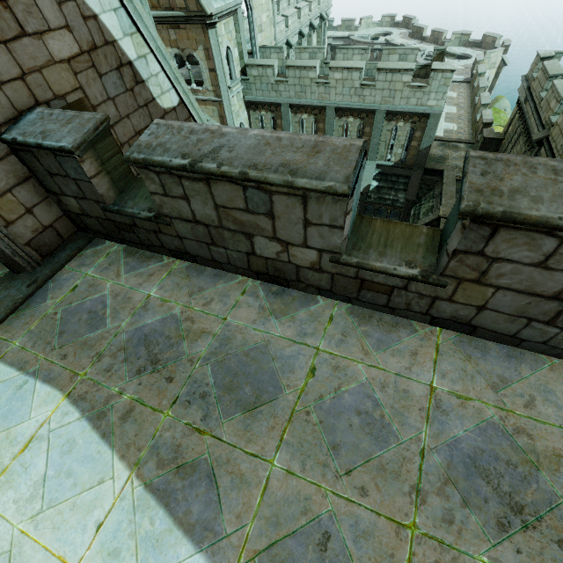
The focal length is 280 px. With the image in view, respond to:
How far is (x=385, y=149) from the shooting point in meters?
19.5

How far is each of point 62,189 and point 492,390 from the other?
5.79 metres

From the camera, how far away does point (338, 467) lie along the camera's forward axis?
98.1 inches

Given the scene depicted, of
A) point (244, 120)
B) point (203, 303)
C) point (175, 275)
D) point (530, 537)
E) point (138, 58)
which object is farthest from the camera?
point (244, 120)

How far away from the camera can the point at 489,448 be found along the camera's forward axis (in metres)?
2.50

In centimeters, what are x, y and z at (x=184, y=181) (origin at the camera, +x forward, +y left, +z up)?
(295, 102, 105)

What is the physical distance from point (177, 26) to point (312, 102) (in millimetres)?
8875

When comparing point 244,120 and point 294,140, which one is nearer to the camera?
point 294,140

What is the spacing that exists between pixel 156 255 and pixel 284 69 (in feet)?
74.4

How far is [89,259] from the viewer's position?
4387 mm

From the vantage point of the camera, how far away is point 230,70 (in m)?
18.5

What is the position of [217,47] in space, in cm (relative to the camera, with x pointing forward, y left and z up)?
(1623, 368, 1352)

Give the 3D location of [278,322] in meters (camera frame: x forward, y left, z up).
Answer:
(3.45, 0.04, -0.50)

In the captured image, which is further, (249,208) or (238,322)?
(238,322)

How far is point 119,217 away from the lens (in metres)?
3.97

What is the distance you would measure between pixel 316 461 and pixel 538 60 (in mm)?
24825

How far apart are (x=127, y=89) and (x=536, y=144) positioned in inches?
712

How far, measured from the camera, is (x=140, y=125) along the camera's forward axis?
17.7 ft

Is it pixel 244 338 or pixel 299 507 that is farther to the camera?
pixel 244 338

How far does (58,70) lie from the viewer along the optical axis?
13.0 ft

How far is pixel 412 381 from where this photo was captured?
9.53ft

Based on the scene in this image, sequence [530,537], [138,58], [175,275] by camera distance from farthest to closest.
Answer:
1. [138,58]
2. [175,275]
3. [530,537]

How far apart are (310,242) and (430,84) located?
1856 cm
